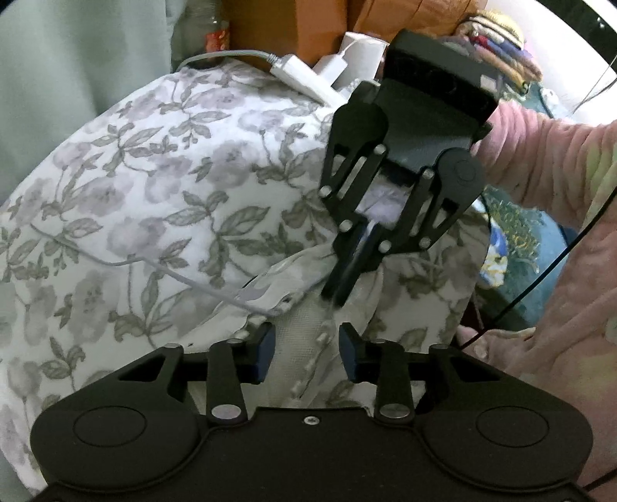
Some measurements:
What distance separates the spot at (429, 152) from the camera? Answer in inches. Estimated at 7 inches.
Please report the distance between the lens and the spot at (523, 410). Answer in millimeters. It's 48 millimeters away.
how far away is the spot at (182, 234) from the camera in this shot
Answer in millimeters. About 259 millimeters.
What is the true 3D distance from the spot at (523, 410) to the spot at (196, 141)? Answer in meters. roughly 0.37 meters
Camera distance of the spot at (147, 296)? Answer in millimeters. That's 229 millimeters.
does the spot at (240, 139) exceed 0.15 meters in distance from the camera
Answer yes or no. yes
